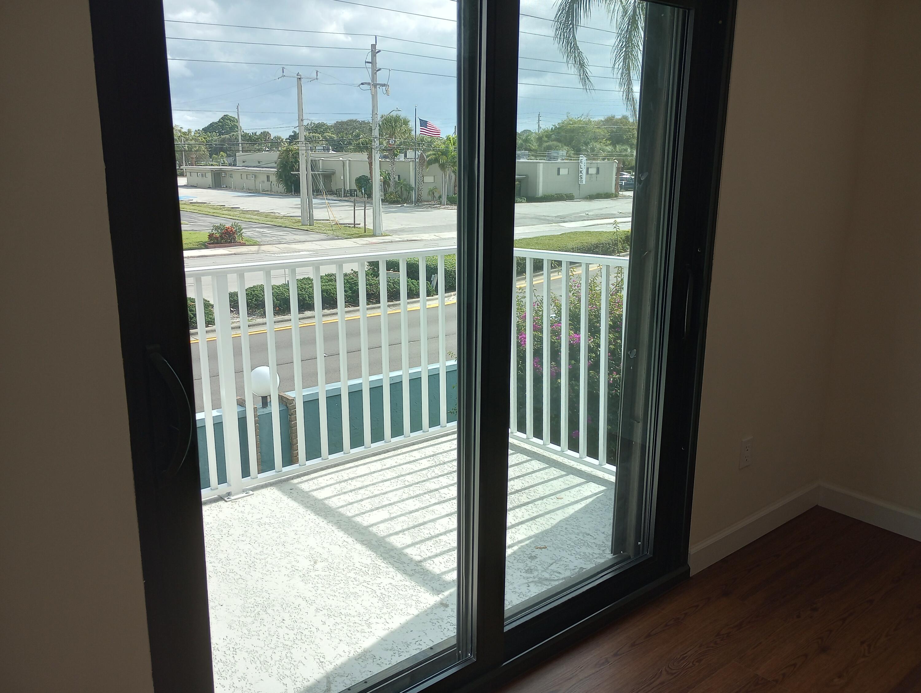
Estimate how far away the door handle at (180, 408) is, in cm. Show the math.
Endpoints: (156, 344), (174, 475)
Real span ~ 24.5 cm
Apparent span = sqrt((174 - 156)**2 + (475 - 344)**2) = 132 px
Focal length ~ 750 px
Depth = focal length * real span / apparent span = 750 * 24.5 / 132 = 139.2 cm
